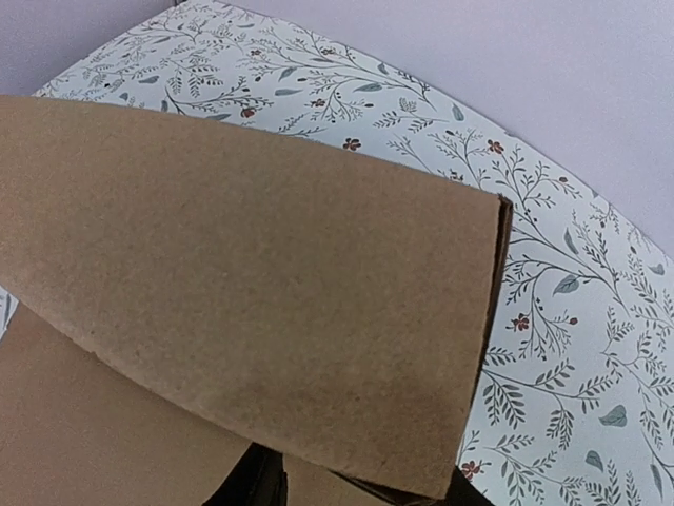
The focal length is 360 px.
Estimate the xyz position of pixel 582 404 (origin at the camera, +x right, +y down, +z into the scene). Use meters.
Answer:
(0.183, 0.115, 0.210)

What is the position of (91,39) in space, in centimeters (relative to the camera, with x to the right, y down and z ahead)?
(-44.5, -38.0, 46.2)

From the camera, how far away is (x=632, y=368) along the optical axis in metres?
0.220

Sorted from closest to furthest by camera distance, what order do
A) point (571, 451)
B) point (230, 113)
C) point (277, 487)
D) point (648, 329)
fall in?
point (277, 487), point (571, 451), point (648, 329), point (230, 113)

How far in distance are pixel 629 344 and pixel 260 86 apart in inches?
17.60

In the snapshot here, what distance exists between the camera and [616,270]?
26.4 cm

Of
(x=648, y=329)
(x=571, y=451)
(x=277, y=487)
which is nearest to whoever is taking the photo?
(x=277, y=487)

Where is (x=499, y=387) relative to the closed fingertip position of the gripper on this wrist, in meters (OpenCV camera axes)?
(0.110, 0.042, 0.127)

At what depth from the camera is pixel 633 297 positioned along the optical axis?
25.0 cm

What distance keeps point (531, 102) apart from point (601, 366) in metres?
0.253

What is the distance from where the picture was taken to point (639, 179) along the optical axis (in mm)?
259

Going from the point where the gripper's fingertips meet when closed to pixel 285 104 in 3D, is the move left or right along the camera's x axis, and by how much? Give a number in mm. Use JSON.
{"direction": "left", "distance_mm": 56}

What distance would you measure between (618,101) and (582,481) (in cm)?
31.1

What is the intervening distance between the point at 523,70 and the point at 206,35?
16.81 inches

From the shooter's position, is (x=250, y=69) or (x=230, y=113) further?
(x=250, y=69)

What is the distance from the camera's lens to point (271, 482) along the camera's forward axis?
0.070 m

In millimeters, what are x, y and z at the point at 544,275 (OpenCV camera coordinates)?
(169, 20, 261)

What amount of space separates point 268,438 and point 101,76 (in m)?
0.561

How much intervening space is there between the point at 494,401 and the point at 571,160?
255 millimetres

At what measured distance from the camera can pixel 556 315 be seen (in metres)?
0.245

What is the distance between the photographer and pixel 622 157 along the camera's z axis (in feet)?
0.857

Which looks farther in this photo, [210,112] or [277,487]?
[210,112]

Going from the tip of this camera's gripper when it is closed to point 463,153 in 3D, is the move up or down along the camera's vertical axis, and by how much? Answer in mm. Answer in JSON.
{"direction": "up", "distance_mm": 146}

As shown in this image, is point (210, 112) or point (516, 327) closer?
point (516, 327)

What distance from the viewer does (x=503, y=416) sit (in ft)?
0.687

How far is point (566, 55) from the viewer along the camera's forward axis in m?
0.242

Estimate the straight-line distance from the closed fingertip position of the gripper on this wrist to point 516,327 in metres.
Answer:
0.197
